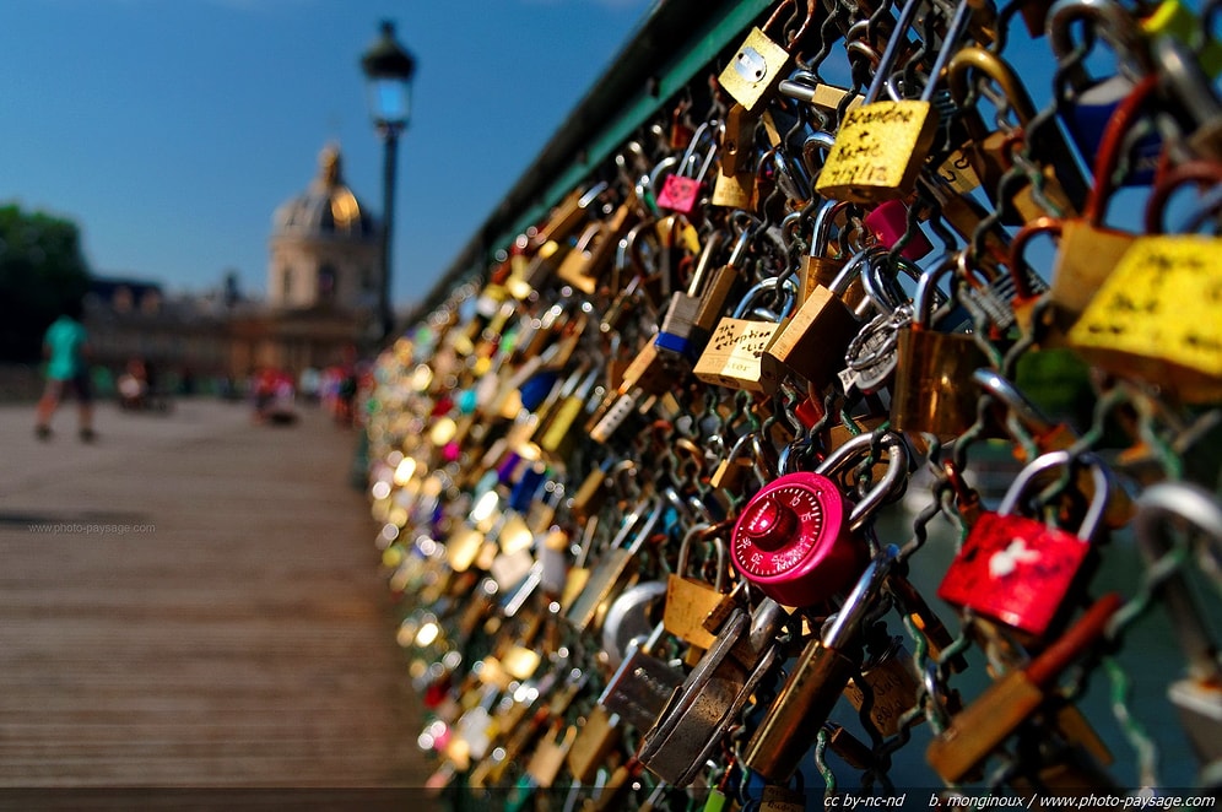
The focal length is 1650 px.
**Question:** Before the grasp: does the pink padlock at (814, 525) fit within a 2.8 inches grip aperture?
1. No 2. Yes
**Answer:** 2

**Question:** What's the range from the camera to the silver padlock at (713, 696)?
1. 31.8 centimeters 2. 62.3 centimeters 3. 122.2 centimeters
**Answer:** 2

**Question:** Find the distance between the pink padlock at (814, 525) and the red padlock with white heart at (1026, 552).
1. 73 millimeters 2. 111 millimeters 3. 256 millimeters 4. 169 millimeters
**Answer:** 2

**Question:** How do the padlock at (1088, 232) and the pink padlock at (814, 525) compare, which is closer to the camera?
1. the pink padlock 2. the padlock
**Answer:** 2

